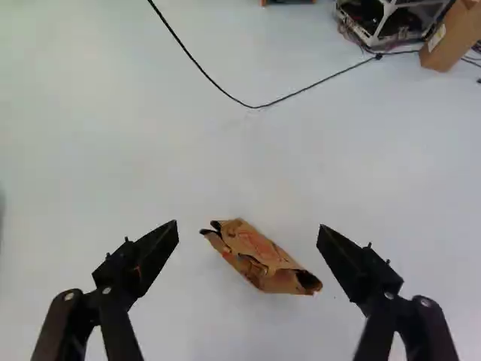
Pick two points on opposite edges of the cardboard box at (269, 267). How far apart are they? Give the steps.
True span ≈ 33.1 cm
Edge pixels: (213, 221), (301, 294)
Span in the image = √((301 - 213)² + (294 - 221)²) = 114 px
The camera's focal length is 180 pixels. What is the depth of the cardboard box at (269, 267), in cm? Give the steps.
Depth = focal length × true span / span in the image = 180 × 33.1 / 114 = 52.3 cm
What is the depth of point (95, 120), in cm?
113.3
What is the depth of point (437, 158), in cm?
99.0
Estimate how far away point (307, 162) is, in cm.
99.4
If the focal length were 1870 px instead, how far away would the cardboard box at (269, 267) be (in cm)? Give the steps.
Depth = focal length × true span / span in the image = 1870 × 33.1 / 114 = 543.0 cm
